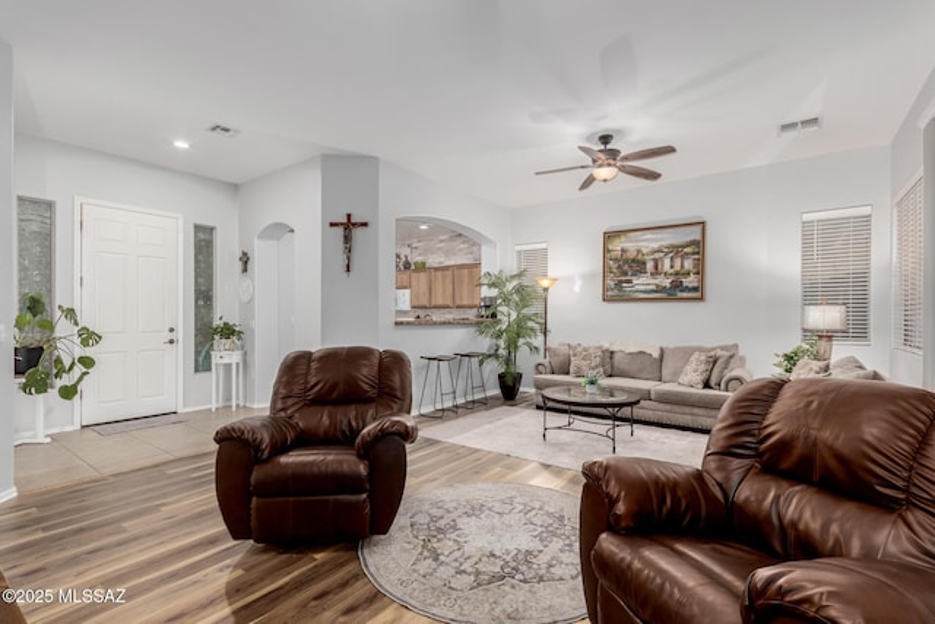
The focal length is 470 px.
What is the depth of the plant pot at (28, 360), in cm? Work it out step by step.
Edge pixels: (14, 354), (42, 354)
True size ≈ 23.4 cm
Apparent size = 42 − 14 = 28 px
Distance from the camera = focal length × true size / apparent size = 470 × 23.4 / 28 = 392.8 cm
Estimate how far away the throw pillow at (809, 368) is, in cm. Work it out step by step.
Edge pixels: (791, 371), (829, 368)
True size ≈ 34.0 cm
Apparent size = √((829 − 791)² + (371 − 368)²) = 38 px
Distance from the camera = focal length × true size / apparent size = 470 × 34.0 / 38 = 420.5 cm
